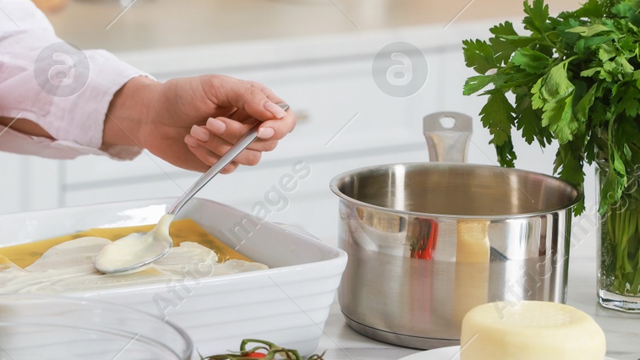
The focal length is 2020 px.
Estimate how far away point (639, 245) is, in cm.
153.9
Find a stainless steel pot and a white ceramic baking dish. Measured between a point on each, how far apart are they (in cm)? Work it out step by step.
Stainless steel pot: at (447, 243), depth ≈ 141.7 cm
White ceramic baking dish: at (183, 304), depth ≈ 135.3 cm
Difference across the image ≈ 18.8 cm
Depth difference = 141.7 - 135.3 = 6.4 cm
Distance = √(difference across the image² + depth difference²) = √(18.8² + 6.4²) = 19.9 cm
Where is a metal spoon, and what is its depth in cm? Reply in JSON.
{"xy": [161, 232], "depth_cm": 146.1}
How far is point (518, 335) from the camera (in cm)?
130.0
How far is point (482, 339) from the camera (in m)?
1.312
